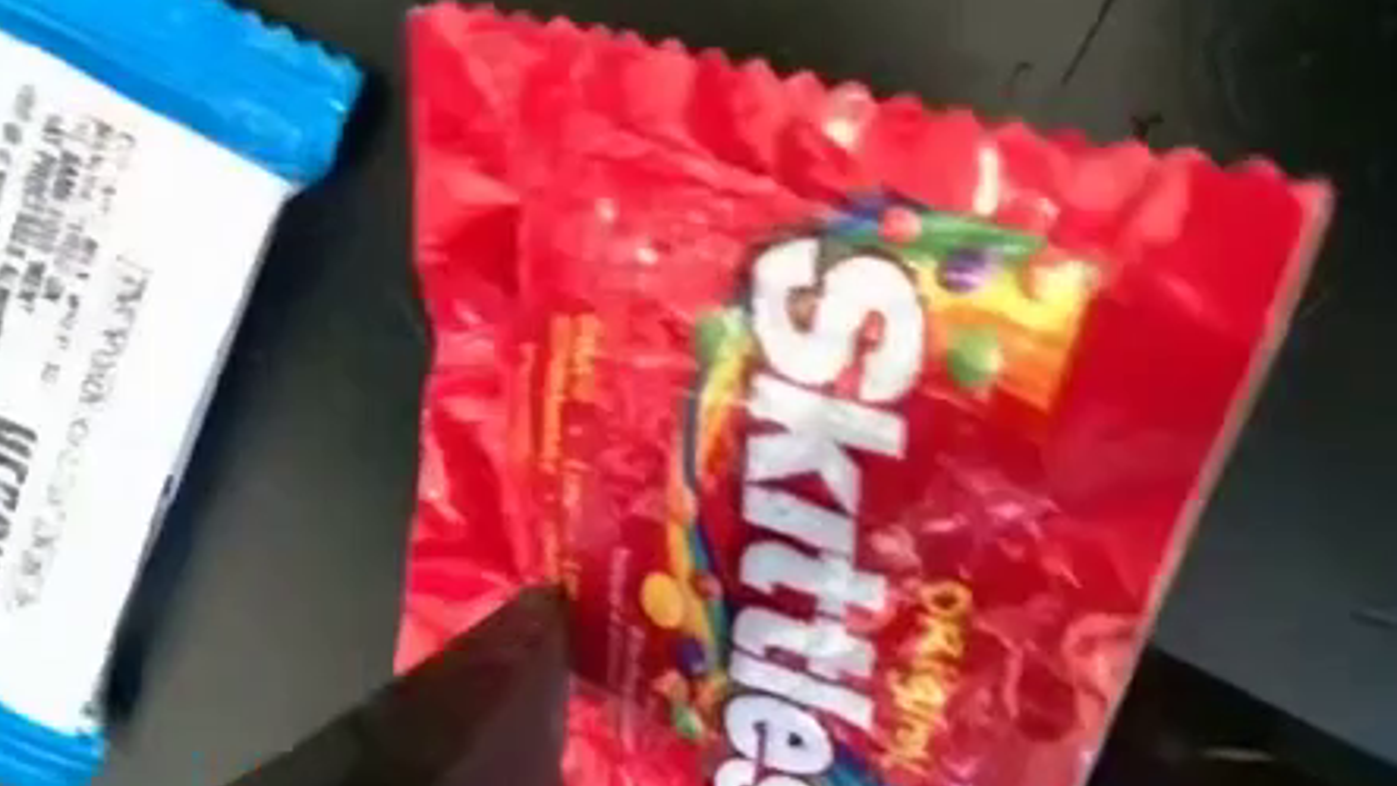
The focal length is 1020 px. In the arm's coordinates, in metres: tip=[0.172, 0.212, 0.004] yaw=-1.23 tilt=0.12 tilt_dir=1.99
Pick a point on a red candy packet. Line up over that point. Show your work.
Red candy packet: pixel (860, 334)
Going straight down, the gripper lands at: (788, 629)
Error right in the picture ≈ 0.004 m
Error up in the picture ≈ 0.040 m
Picture right, in the arm's axes = (cos(yaw), sin(yaw)) = (cos(-1.23), sin(-1.23)) = (0.334, -0.942)
Picture up, in the arm's axes = (-sin(yaw), cos(yaw)) = (0.942, 0.334)
Move = error right × picture right + error up × picture up = 0.004 × (0.334, -0.942) + 0.040 × (0.942, 0.334) = (0.039, 0.010) m
Goal = tip + move = (0.172, 0.212) + (0.039, 0.010) = (0.211, 0.222) m
Length of the move = √(0.039² + 0.010²) = 0.040 m
Already lined up (within 0.02 m)? 0.040 ≥ 0.02, so no
